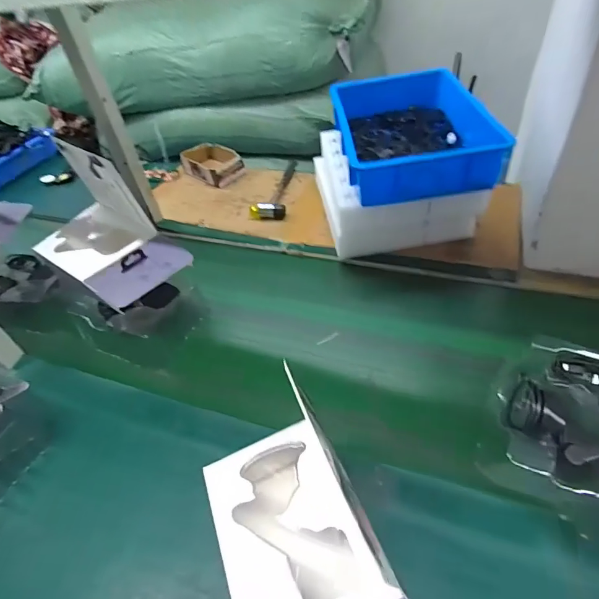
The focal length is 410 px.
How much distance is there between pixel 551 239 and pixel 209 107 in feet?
5.02

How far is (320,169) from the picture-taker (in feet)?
3.29

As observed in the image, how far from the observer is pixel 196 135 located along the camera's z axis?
6.640 ft

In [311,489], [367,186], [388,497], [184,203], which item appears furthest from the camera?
[184,203]

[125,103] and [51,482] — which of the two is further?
[125,103]

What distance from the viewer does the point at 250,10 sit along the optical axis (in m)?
1.76

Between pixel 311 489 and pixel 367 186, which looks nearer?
pixel 311 489

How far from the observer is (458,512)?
0.49 m

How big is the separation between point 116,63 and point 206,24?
53.2 centimetres

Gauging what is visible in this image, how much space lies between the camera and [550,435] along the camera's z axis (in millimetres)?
434

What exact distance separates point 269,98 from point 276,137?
24.3 cm

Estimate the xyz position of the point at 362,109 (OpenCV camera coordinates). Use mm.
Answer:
(165, -492, 1069)

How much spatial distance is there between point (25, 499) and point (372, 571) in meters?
0.51

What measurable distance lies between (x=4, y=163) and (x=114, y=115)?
0.77 m

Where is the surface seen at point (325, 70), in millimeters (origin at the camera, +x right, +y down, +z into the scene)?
(104, -905, 1630)

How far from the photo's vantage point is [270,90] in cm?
168.1

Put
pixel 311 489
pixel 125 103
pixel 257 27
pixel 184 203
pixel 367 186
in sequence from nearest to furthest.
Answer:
pixel 311 489 < pixel 367 186 < pixel 184 203 < pixel 257 27 < pixel 125 103

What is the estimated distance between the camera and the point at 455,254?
2.882ft

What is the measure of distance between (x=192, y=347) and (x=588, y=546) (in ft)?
2.08

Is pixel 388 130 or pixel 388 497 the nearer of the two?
pixel 388 497

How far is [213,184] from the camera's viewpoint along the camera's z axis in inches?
46.22

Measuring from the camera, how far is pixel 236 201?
1.11m

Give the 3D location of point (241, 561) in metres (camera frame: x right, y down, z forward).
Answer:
(-0.059, 0.265, 0.416)
